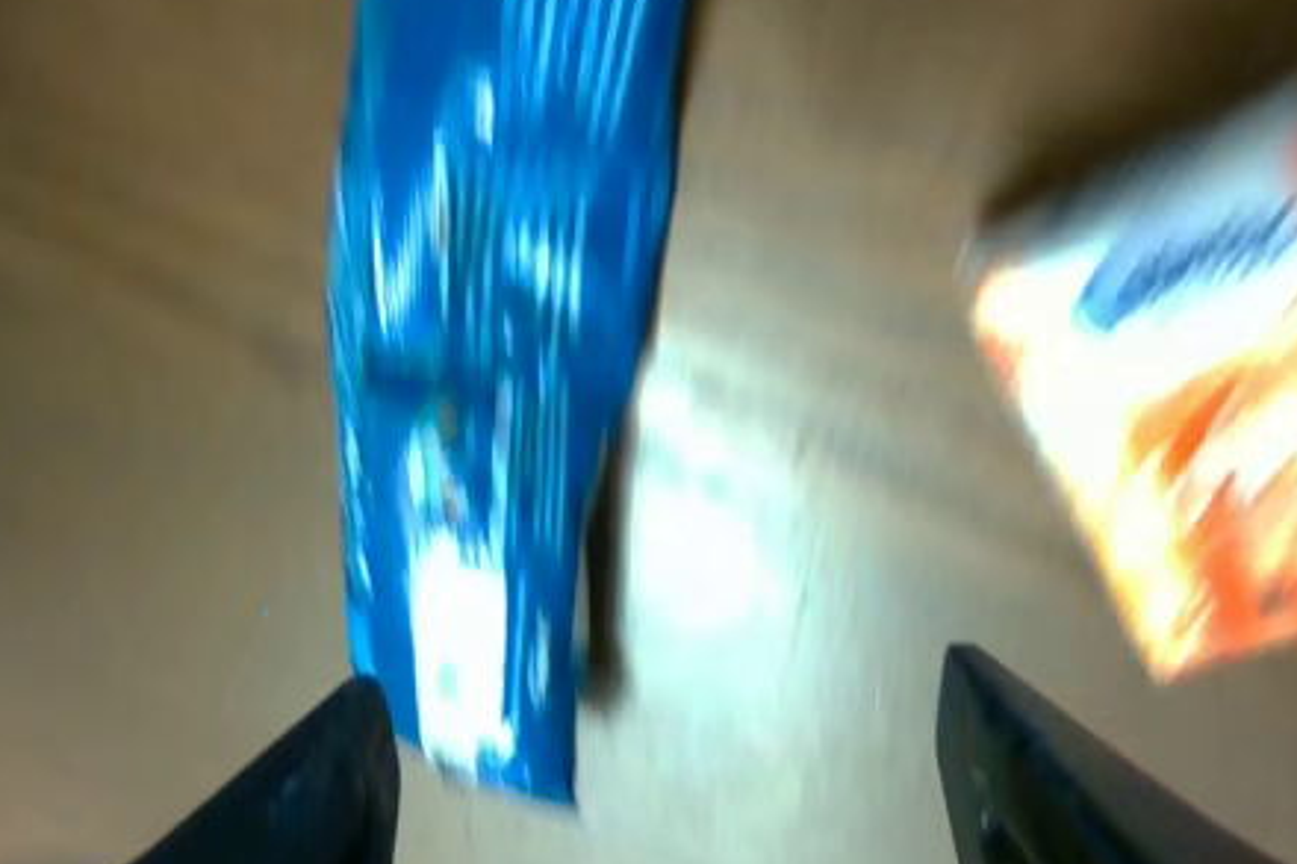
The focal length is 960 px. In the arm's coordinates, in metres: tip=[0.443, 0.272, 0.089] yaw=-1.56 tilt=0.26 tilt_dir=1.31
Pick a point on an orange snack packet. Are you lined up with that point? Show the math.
Orange snack packet: at (1218, 331)
Going straight down, the gripper lands at: (762, 405)
Gap right in the picture ~ 0.065 m
Gap up in the picture ~ 0.028 m
Picture right, in the arm's axes = (cos(yaw), sin(yaw)) = (cos(-1.56), sin(-1.56)) = (0.011, -1.000)
Picture up, in the arm's axes = (-sin(yaw), cos(yaw)) = (1.000, 0.011)
Move = gap right * picture right + gap up * picture up = 0.065 * (0.011, -1.000) + 0.028 * (1.000, 0.011) = (0.029, -0.065) m
Target = tip + move = (0.443, 0.272) + (0.029, -0.065) = (0.472, 0.207) m
Length of the move = sqrt(0.029**2 + (-0.065)**2) = 0.071 m
Lined up (within 0.02 m)? 0.071 >= 0.02, so no
